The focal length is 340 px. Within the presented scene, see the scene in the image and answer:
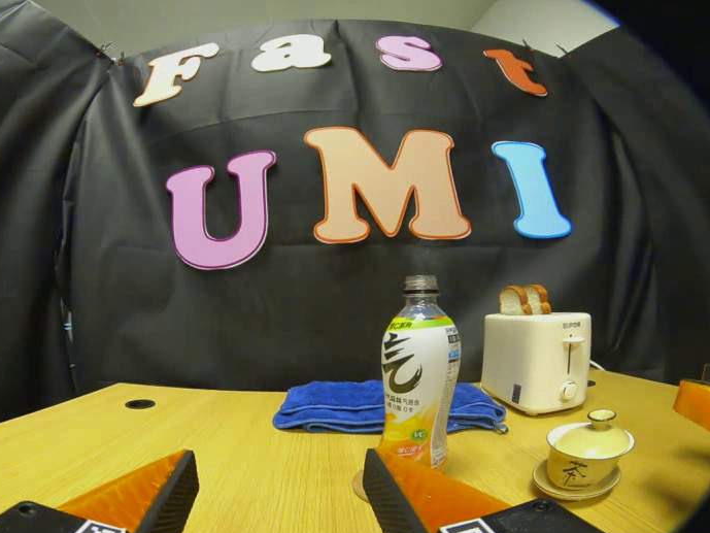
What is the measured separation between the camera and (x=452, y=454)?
321mm

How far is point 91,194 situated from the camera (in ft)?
2.15

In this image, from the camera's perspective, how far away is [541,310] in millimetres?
516

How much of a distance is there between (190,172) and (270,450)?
2.532ft

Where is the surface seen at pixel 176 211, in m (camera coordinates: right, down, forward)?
(-0.448, -0.175, 0.752)

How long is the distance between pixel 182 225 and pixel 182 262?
4.34 inches

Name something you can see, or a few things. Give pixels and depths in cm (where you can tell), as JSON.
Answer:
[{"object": "pale yellow teacup", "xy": [586, 459]}, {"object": "folded blue towel", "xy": [343, 405], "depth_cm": 43.9}, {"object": "white toaster", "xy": [538, 359], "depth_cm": 43.0}, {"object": "clear water bottle", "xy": [423, 377]}]

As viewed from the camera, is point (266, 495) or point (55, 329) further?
point (55, 329)

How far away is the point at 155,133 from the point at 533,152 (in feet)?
3.56

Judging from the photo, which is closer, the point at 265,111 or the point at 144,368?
the point at 144,368

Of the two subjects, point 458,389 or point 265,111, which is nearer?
point 458,389

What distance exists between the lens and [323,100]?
0.79 m

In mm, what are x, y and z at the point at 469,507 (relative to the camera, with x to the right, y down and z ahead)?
(46, 89, 79)

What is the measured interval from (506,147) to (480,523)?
0.95m

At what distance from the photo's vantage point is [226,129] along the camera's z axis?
769 mm

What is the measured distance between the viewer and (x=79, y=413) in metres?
0.34

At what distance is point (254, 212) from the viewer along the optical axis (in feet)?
2.42

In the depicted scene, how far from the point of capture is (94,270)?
0.63 meters
